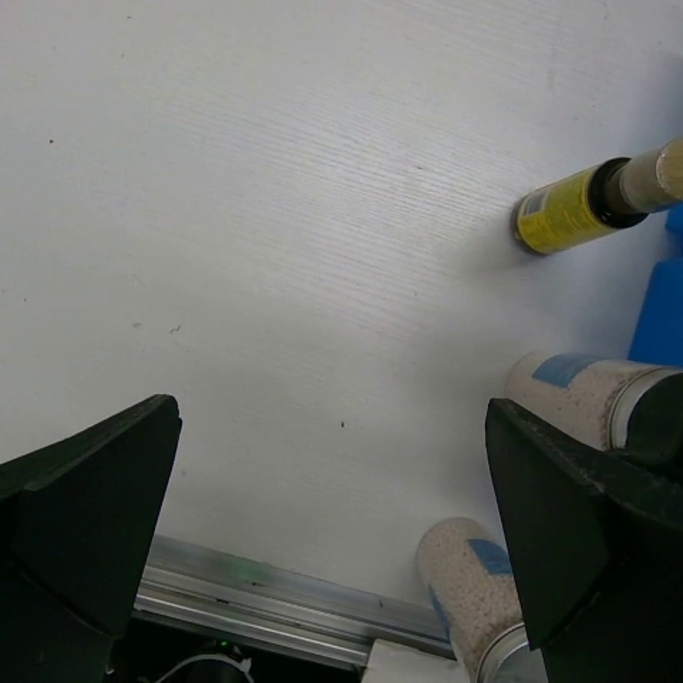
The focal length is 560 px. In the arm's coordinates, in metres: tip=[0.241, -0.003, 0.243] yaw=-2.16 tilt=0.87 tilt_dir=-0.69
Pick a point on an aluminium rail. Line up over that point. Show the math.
Aluminium rail: at (262, 591)
Where the gripper would land: (302, 364)
Offset right in the image ≈ -0.028 m
Offset up in the image ≈ -0.165 m
Image right, in the arm's axes = (cos(yaw), sin(yaw)) = (cos(-2.16), sin(-2.16)) = (-0.556, -0.831)
Image up, in the arm's axes = (-sin(yaw), cos(yaw)) = (0.831, -0.556)
Move = offset right × image right + offset up × image up = -0.028 × (-0.556, -0.831) + (-0.165) × (0.831, -0.556) = (-0.122, 0.115) m
Goal = tip + move = (0.241, -0.003) + (-0.122, 0.115) = (0.119, 0.112) m
Distance to move = √((-0.122)² + 0.115²) = 0.168 m
Lined up to begin with (within 0.02 m)? 0.168 ≥ 0.02, so no
